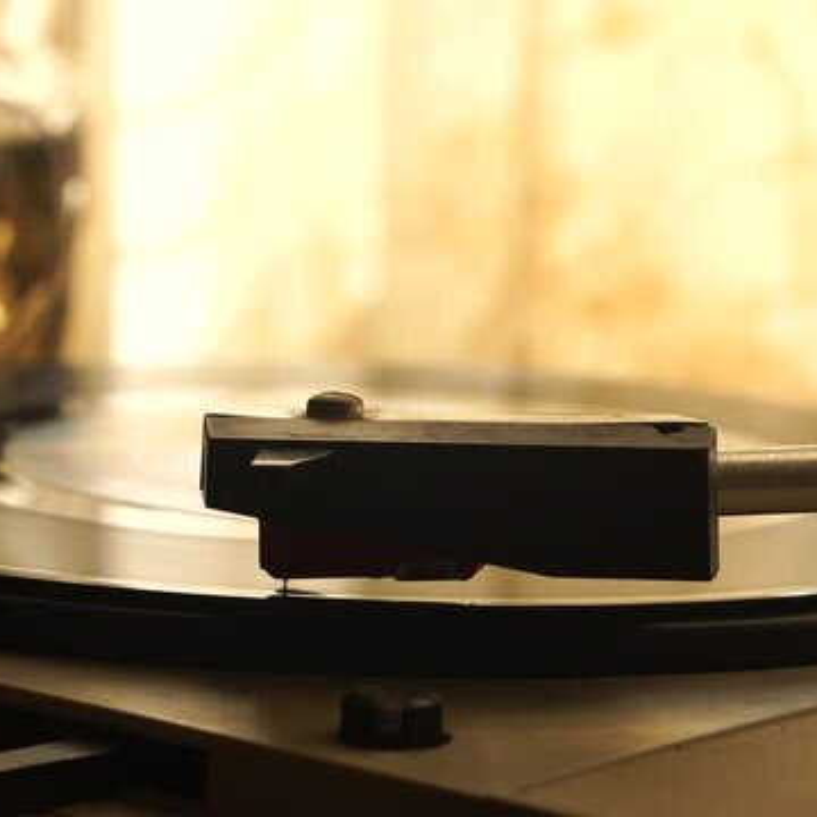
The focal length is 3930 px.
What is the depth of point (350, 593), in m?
0.425
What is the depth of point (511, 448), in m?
0.406
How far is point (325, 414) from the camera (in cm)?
41.8
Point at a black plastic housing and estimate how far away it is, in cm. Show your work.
Position in the image: (475, 489)
Opposite edges: (203, 470), (711, 507)
Size in the image = √((711 − 203)² + (507 − 470)²) = 509 px
True size ≈ 5.3 cm
Distance from the camera = focal length × true size / size in the image = 3930 × 5.3 / 509 = 40.9 cm
